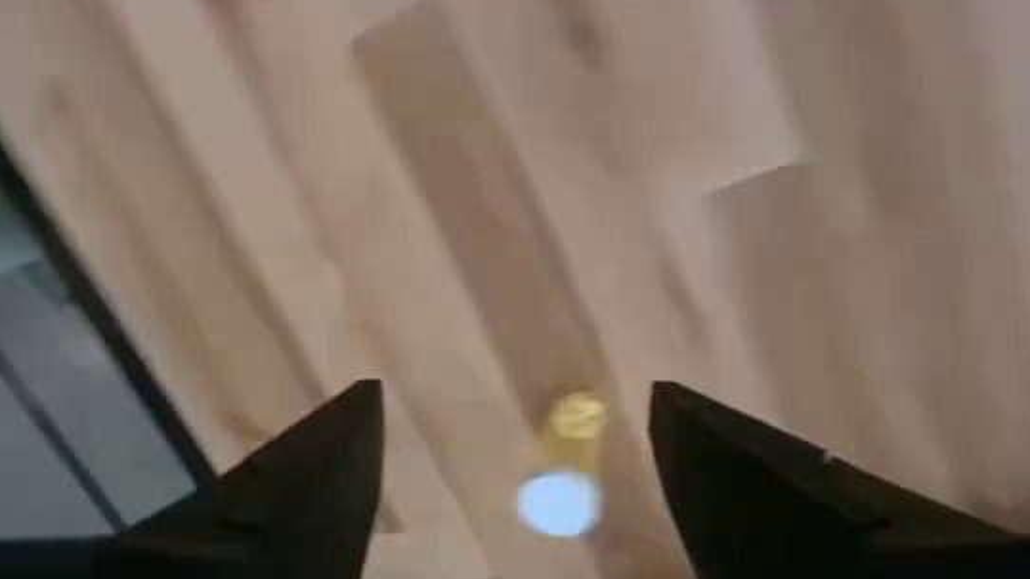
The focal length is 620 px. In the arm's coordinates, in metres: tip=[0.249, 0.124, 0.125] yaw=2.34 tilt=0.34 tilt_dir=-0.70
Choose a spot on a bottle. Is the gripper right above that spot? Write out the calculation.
Bottle: pixel (562, 478)
Where the gripper would land: (625, 205)
Offset right in the picture ≈ -0.007 m
Offset up in the picture ≈ -0.091 m
Picture right, in the arm's axes = (cos(yaw), sin(yaw)) = (cos(2.34), sin(2.34)) = (-0.696, 0.718)
Picture up, in the arm's axes = (-sin(yaw), cos(yaw)) = (-0.718, -0.696)
Move = offset right × picture right + offset up × picture up = -0.007 × (-0.696, 0.718) + (-0.091) × (-0.718, -0.696) = (0.070, 0.058) m
New position = tip + move = (0.249, 0.124) + (0.070, 0.058) = (0.319, 0.182) m
Distance to move = √(0.070² + 0.058²) = 0.091 m
Lined up (within 0.02 m)? 0.091 ≥ 0.02, so no
